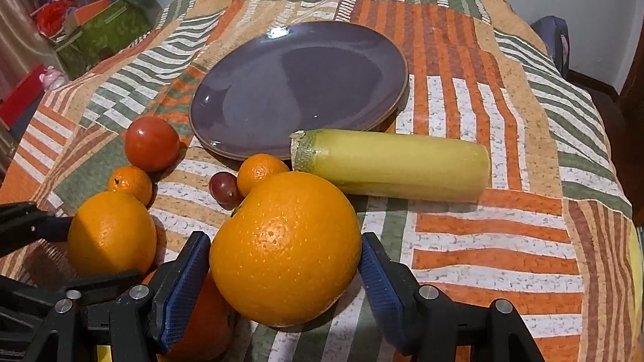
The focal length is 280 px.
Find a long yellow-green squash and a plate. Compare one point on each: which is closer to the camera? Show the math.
Long yellow-green squash: at (396, 164), depth ≈ 12.7 cm
Plate: at (299, 93), depth ≈ 23.1 cm
Compare the depths: 12.7 < 23.1
Answer: long yellow-green squash
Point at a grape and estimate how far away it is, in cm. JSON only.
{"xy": [224, 189], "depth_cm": 16.8}
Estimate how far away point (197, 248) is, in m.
0.10
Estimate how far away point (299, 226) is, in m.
0.09
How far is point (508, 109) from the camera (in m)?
0.16
